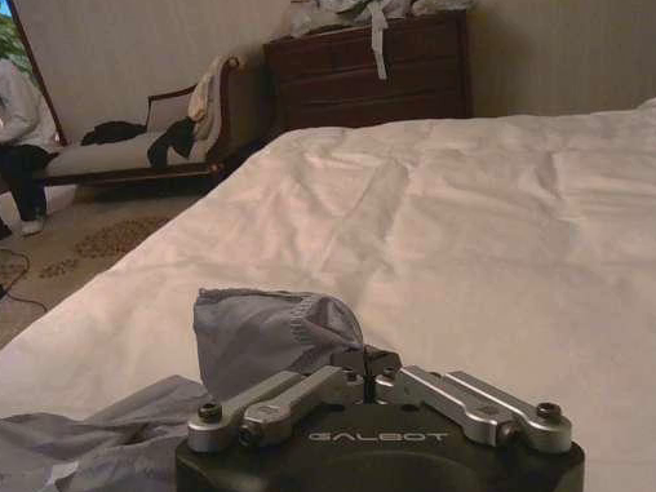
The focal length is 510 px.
### How far is the point at (313, 20) from me, looking through this camera? Measure in centimeters. Tell me briefly.
Approximately 296 centimetres.

### Would you say the point at (515, 38) is behind the point at (531, 160), depth-wise, from the camera's view?
yes

### How far back from the lens is the point at (141, 88)? Measure in centimeters. Tell me briefly.
394 centimetres or so.

### Work out how far the point at (566, 101) is from the camera's viewpoint. Measure in centimeters. Tell me briefly.
The camera is 318 centimetres from the point at (566, 101).

